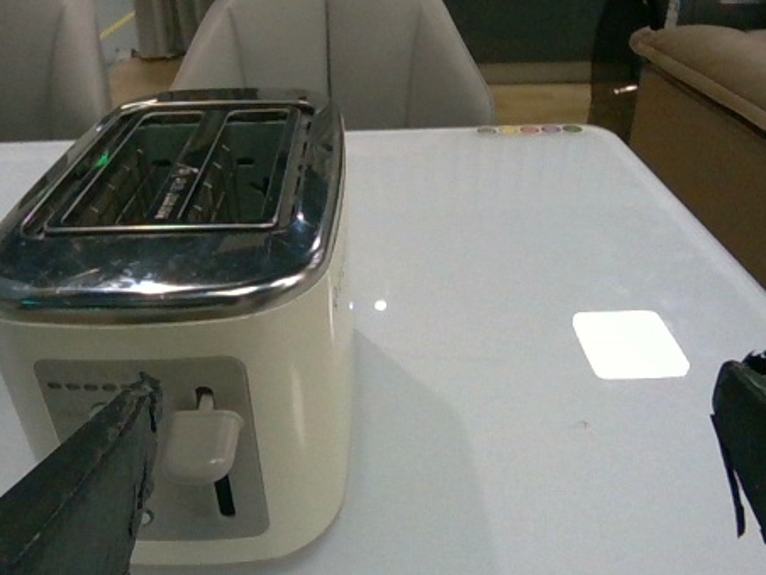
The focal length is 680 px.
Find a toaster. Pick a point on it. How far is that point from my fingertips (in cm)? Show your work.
Where the fingertips would meet: at (407, 385), depth ≈ 10.0 cm
Toaster: at (173, 255), depth ≈ 26.6 cm
Forward = object depth − fingertip depth = 26.6 − 10.0 = 16.6 cm
Right of the fingertips ≈ -7.9 cm
Down from the fingertips ≈ -1.4 cm
Straight-line distance = √(forward² + right² + down²) = √(16.6² + (-7.9)² + (-1.4)²) = 18.4 cm
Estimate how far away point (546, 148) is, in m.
0.813
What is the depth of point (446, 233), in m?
0.653
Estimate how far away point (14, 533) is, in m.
0.069
